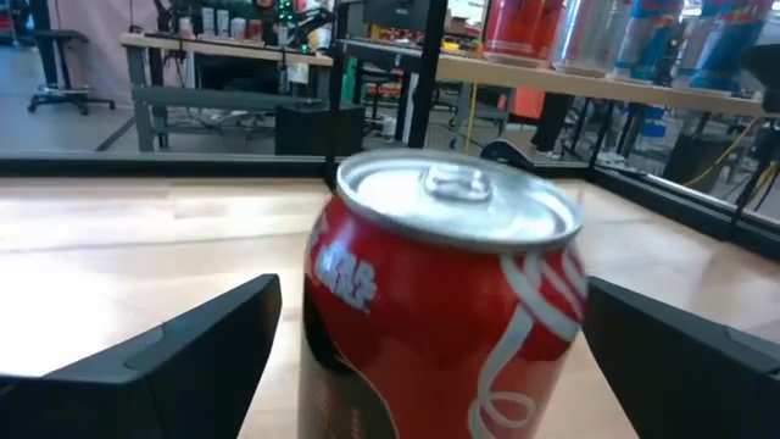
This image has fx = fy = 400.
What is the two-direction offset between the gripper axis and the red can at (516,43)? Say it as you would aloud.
Right eleven centimetres, up nine centimetres.
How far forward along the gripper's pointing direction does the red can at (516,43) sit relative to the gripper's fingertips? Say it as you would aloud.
Thirty-two centimetres.
